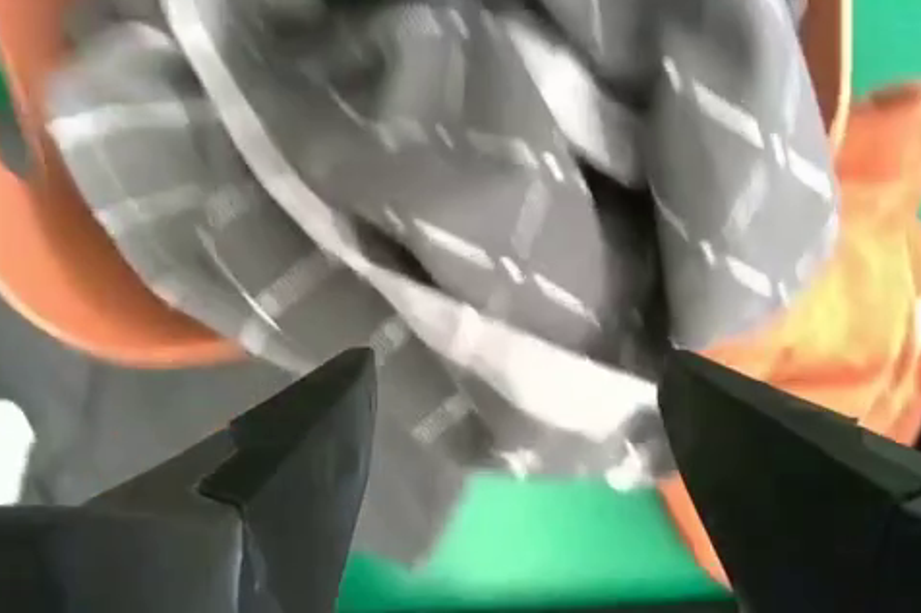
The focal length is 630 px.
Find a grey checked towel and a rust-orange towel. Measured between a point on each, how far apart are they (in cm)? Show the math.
Grey checked towel: pixel (438, 132), depth: about 17.2 cm
Rust-orange towel: pixel (846, 350), depth: about 32.1 cm
Difference in the image plane: about 21.7 cm
Depth difference = 32.1 - 17.2 = 14.9 cm
Straight-line distance = sqrt(difference in the image plane^2 + depth difference^2) = sqrt(21.7^2 + 14.9^2) = 26.3 cm
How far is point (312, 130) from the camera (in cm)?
18.0
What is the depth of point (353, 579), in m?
0.367
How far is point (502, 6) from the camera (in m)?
0.174
